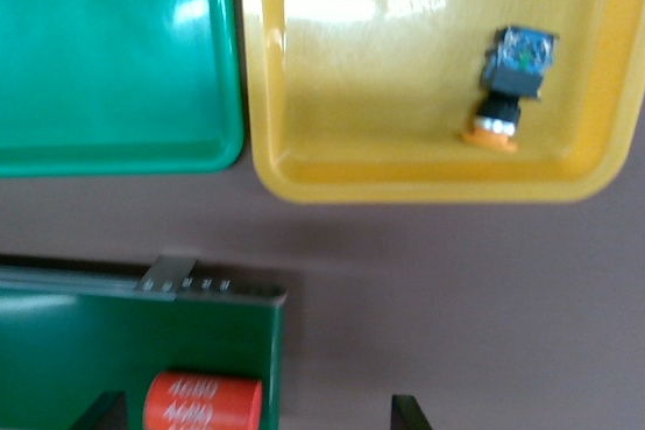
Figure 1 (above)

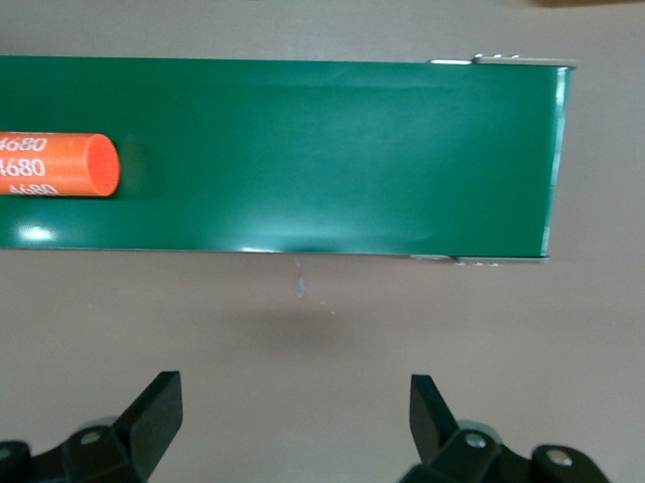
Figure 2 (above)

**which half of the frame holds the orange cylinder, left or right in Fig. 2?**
left

